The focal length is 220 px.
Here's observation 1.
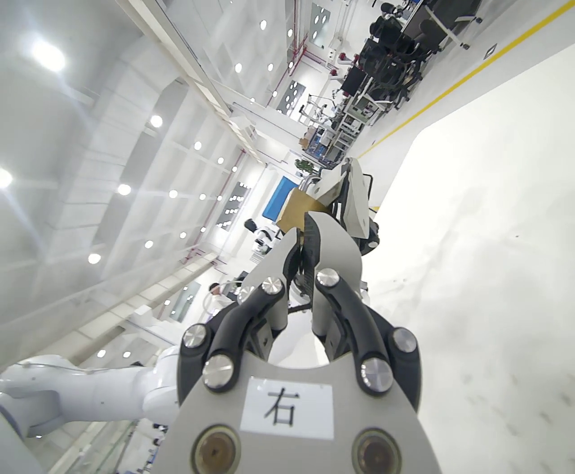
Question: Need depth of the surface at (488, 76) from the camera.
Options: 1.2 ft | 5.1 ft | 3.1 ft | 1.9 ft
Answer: 5.1 ft

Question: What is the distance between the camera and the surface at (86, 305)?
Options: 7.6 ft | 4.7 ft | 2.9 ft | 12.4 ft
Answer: 12.4 ft

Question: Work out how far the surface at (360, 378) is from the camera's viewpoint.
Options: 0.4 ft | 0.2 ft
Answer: 0.2 ft

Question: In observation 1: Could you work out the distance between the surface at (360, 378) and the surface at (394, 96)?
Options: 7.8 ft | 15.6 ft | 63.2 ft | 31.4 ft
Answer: 15.6 ft

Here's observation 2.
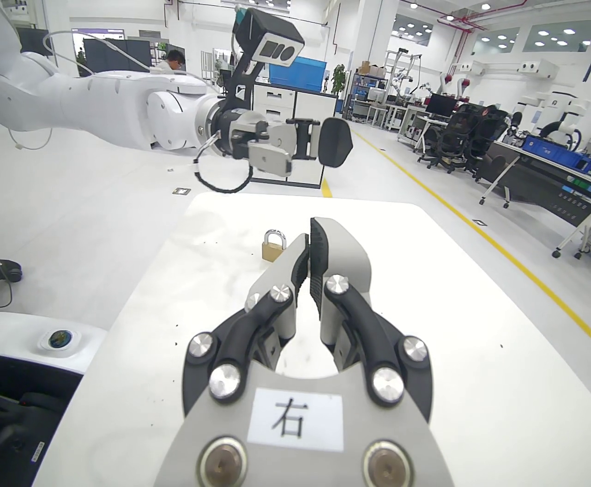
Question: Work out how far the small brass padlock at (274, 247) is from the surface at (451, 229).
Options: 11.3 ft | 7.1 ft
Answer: 7.1 ft

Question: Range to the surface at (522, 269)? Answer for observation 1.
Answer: 0.6 ft

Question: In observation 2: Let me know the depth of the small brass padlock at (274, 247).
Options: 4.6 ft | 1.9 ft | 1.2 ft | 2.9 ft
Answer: 1.2 ft

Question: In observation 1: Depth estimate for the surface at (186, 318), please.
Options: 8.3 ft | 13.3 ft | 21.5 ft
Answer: 21.5 ft

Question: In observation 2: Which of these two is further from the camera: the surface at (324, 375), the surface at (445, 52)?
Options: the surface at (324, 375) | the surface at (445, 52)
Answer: the surface at (445, 52)

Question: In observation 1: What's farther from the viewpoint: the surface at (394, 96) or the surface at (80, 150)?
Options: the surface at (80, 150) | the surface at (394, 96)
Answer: the surface at (394, 96)

